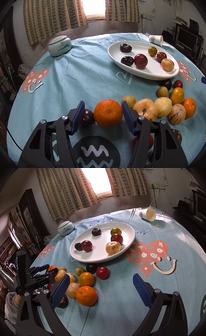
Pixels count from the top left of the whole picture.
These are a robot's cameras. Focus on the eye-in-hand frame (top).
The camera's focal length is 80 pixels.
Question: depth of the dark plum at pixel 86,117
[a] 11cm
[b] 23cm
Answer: a

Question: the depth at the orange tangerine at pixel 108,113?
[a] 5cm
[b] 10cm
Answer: b

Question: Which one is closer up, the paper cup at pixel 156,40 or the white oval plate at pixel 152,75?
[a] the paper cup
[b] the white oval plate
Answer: b

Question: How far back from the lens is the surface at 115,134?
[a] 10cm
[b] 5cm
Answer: a

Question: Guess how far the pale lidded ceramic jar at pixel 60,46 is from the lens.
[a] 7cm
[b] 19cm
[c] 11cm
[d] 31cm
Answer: d

